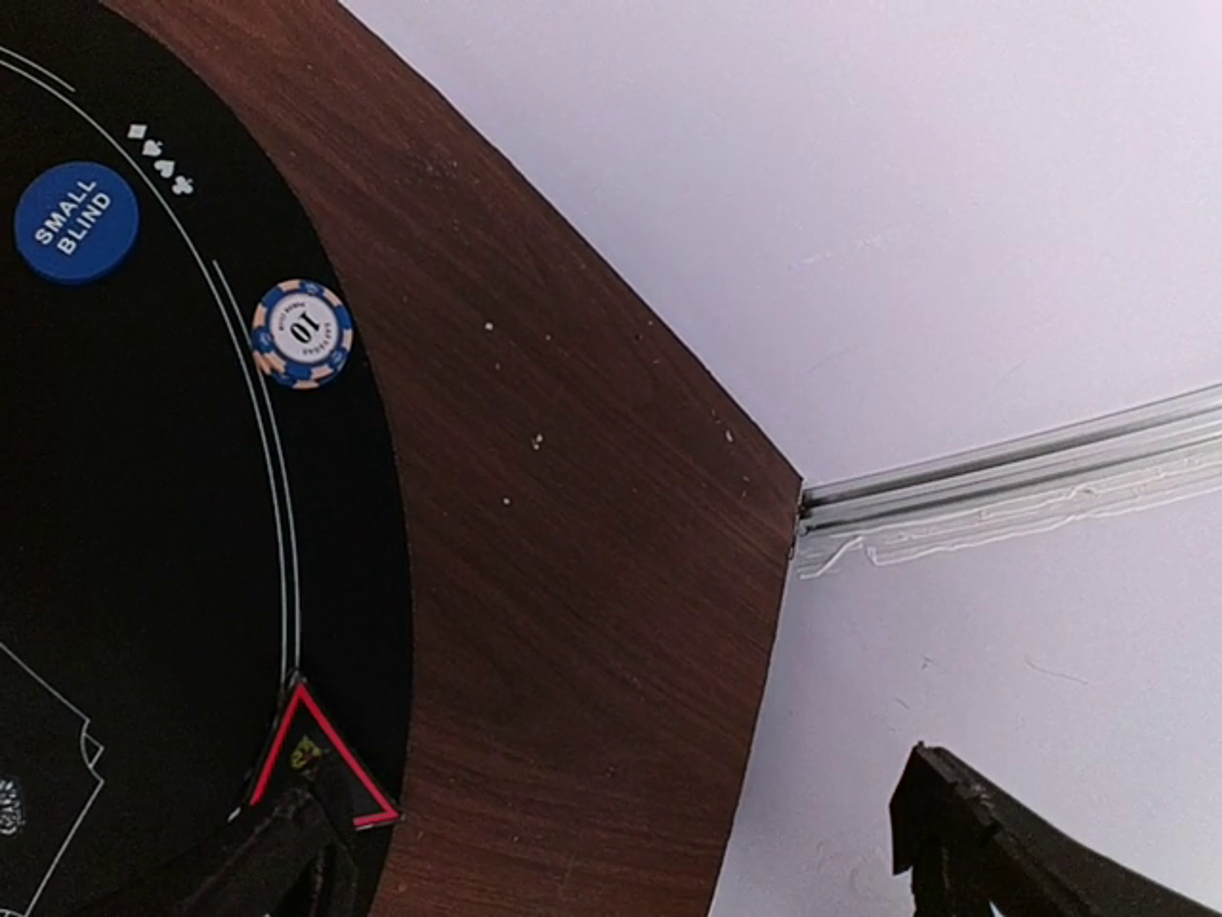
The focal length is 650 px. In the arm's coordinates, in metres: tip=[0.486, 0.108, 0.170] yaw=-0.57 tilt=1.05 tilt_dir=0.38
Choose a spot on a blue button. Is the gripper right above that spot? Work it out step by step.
Blue button: at (79, 214)
Going straight down, the gripper lands at: (323, 731)
Gap right in the image ≈ -0.125 m
Gap up in the image ≈ 0.155 m
Image right, in the arm's axes = (cos(yaw), sin(yaw)) = (cos(-0.57), sin(-0.57)) = (0.842, -0.540)
Image up, in the arm's axes = (-sin(yaw), cos(yaw)) = (0.540, 0.842)
Move = gap right × image right + gap up × image up = -0.125 × (0.842, -0.540) + 0.155 × (0.540, 0.842) = (-0.022, 0.198) m
New position = tip + move = (0.486, 0.108) + (-0.022, 0.198) = (0.464, 0.306) m
Distance to move = √((-0.022)² + 0.198²) = 0.199 m
Lined up (within 0.02 m)? 0.199 ≥ 0.02, so no
